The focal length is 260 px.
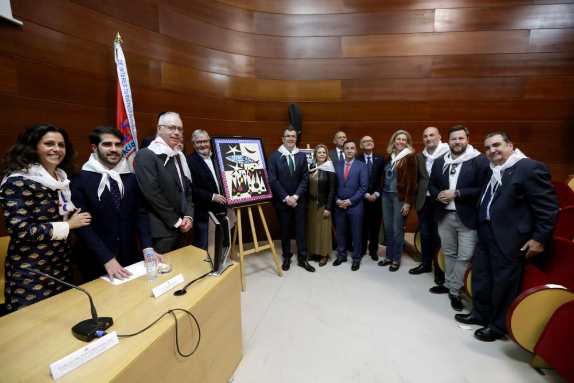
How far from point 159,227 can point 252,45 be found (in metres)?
3.24

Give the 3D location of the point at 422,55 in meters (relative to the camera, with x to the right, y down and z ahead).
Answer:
(2.12, -2.13, 4.00)

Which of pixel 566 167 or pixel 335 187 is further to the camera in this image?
pixel 566 167

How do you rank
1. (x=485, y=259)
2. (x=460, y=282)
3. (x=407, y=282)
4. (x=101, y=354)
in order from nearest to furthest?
(x=101, y=354), (x=485, y=259), (x=460, y=282), (x=407, y=282)

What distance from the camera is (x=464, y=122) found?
4.10 meters

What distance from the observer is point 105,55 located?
2.75 meters

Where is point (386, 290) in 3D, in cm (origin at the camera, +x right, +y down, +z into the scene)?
(105, 104, 270)

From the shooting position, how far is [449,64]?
13.1 ft

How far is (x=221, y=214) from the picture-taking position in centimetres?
287

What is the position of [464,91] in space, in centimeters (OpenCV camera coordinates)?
(282, -158, 405)

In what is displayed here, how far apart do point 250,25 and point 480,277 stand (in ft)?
14.0

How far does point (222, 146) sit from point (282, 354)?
1966 mm

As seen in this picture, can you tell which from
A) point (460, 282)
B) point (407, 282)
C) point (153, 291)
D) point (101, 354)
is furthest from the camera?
point (407, 282)

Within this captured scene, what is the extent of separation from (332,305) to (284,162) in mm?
1654

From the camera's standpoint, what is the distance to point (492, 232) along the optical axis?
1.92 m

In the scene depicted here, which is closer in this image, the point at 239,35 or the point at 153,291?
the point at 153,291

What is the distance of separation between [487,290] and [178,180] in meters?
2.60

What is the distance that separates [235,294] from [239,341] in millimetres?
373

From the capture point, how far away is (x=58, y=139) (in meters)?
1.43

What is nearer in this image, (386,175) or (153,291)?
(153,291)

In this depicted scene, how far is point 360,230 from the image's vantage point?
318 cm

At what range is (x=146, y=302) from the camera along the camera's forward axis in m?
1.16

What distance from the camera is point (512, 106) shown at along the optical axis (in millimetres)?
4039
